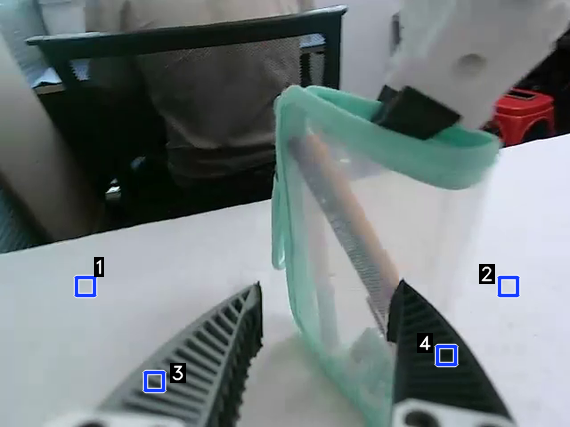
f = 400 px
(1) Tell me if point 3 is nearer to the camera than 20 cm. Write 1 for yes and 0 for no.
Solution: 1
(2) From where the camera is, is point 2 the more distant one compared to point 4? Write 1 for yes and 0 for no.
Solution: 1
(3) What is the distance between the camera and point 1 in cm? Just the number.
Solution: 46.8
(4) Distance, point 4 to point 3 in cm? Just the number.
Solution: 7.2
